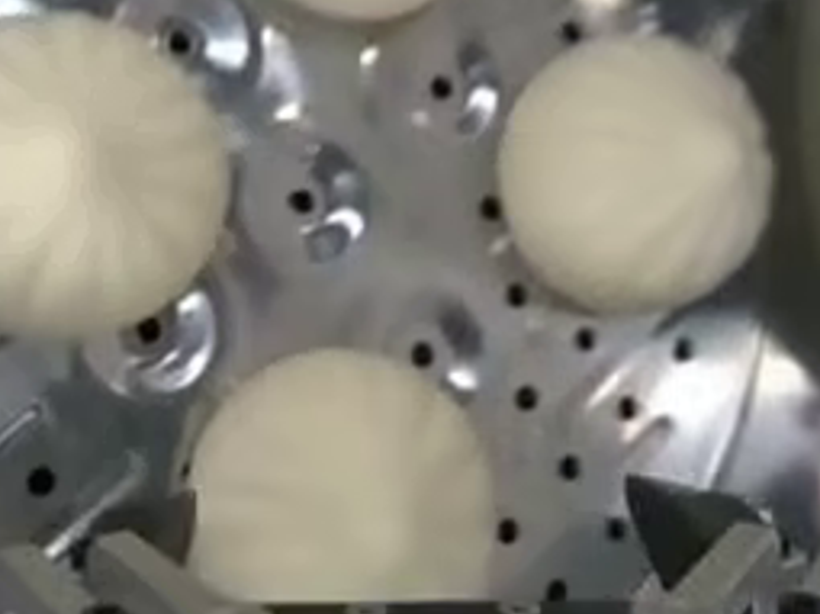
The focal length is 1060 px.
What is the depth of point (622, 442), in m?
0.29
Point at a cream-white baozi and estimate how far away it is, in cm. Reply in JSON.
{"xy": [49, 165], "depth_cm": 20.4}
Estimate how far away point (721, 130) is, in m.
0.25
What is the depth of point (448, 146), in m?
0.28
